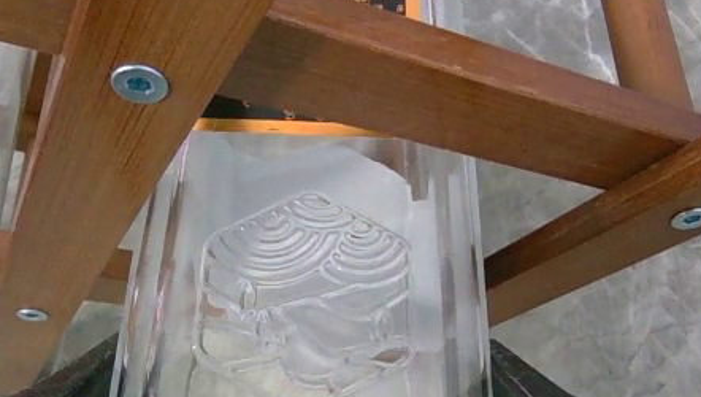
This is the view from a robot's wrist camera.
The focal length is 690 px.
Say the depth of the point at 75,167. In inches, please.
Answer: 4.6 inches, roughly.
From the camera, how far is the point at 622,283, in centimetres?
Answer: Looks like 21.5 centimetres.
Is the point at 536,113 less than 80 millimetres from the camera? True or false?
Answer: False
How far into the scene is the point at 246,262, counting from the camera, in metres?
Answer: Roughly 0.117 metres.
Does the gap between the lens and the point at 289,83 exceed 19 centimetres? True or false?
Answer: False
